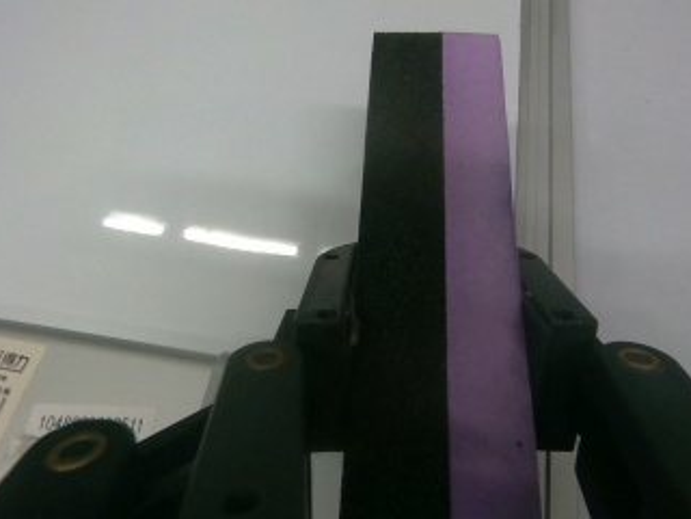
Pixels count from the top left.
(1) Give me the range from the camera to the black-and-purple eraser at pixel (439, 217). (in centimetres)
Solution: 8.9 cm or so.
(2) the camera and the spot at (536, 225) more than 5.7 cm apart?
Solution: yes
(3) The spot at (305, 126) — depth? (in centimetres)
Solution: Estimated at 16.1 cm.
